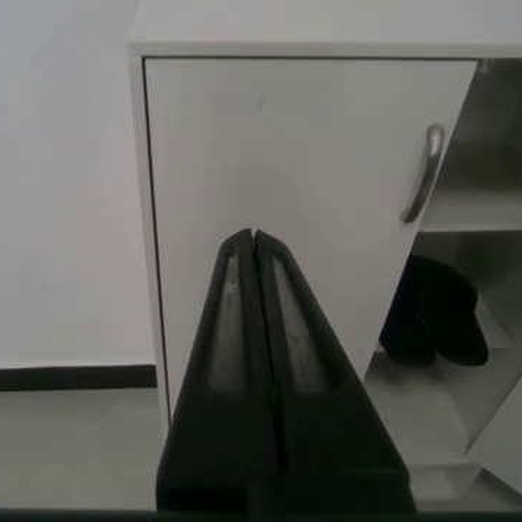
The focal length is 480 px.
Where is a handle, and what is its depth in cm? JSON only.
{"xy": [437, 131], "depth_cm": 37.0}
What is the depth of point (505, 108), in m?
0.666
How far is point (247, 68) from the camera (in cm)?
32.8
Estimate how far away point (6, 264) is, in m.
0.783
